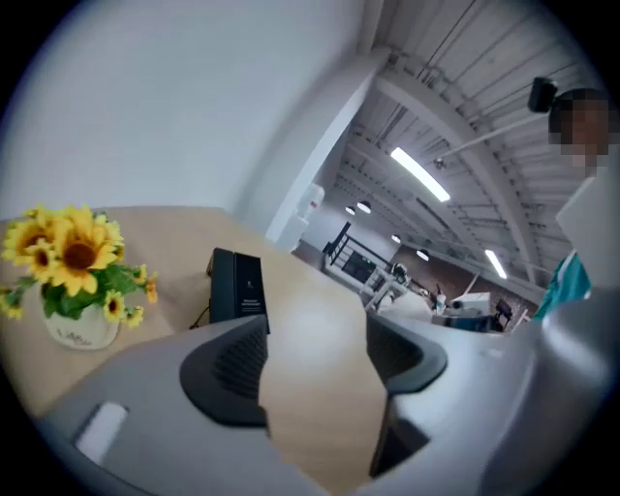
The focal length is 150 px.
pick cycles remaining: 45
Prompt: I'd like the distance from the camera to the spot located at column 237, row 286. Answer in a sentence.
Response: It's about 0.26 metres away.

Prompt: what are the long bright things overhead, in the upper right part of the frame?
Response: ceiling lights

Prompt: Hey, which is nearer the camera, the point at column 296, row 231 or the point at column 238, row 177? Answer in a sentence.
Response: It's the point at column 238, row 177.

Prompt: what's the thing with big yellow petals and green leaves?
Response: It's a bunch of artificial-looking sunflowers in a white pot.

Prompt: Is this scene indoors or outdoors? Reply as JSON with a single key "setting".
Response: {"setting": "indoors"}

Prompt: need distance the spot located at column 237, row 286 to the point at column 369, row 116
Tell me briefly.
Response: Around 2.75 metres.

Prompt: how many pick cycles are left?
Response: 45 cycles

